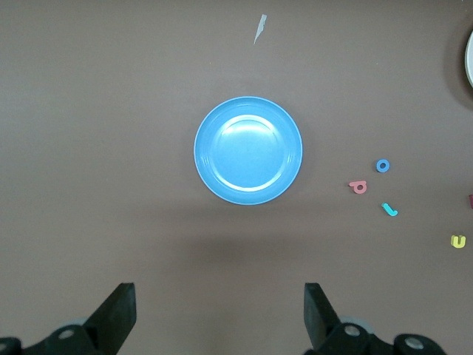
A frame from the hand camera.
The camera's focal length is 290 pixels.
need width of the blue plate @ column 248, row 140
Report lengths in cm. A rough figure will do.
20 centimeters
